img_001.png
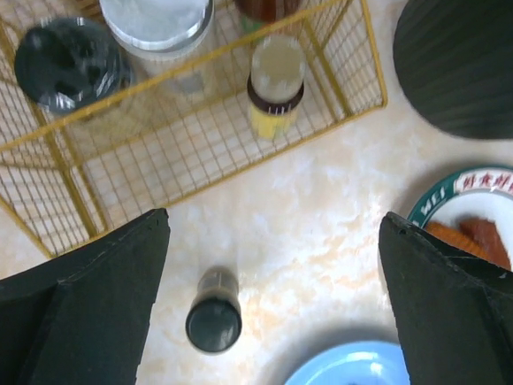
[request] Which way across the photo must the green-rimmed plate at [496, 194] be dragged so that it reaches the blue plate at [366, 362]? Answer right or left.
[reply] left
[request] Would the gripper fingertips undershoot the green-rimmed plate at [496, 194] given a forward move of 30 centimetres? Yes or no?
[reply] No.
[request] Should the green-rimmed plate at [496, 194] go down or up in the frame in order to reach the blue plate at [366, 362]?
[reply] down
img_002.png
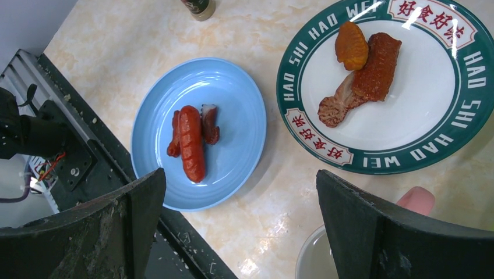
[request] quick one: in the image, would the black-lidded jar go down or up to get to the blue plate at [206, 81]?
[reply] down
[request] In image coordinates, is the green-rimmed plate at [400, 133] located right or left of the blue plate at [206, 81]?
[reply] right
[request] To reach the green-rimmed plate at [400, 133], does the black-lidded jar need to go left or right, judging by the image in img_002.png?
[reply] right
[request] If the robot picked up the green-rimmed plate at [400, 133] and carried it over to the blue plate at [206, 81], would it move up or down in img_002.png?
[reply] up
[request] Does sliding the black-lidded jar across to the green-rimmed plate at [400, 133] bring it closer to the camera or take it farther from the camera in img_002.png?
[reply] closer
